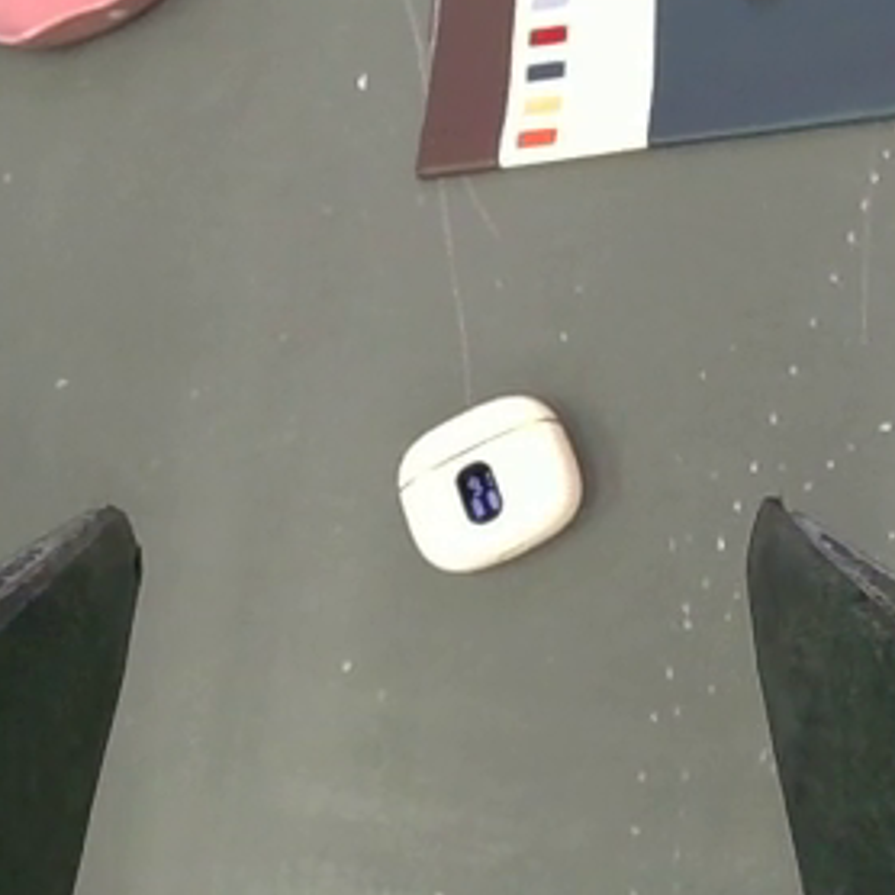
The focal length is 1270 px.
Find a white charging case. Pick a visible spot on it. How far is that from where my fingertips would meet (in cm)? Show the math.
Where the fingertips would meet: pixel (441, 536), depth ≈ 14.9 cm
White charging case: pixel (490, 484), depth ≈ 36.3 cm
Ahead = object depth - fingertip depth = 36.3 - 14.9 = 21.4 cm
Right of the fingertips ≈ 0.9 cm
Down from the fingertips ≈ 1.4 cm
Distance = sqrt(ahead^2 + right^2 + down^2) = sqrt(21.4^2 + 0.9^2 + 1.4^2) = 21.5 cm
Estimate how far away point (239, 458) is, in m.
0.432
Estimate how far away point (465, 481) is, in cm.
36.6
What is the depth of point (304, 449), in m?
0.423
